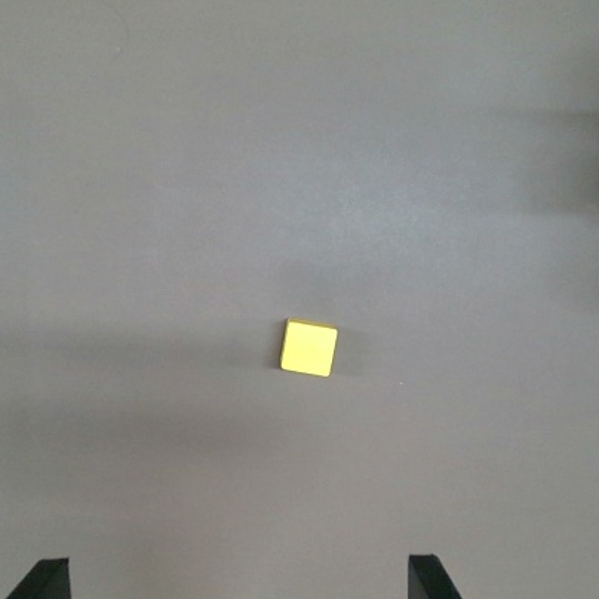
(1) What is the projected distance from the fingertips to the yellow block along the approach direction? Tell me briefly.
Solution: 421 mm forward.
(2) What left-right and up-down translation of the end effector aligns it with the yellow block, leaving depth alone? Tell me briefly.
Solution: The offset is 46 mm right and 28 mm up.
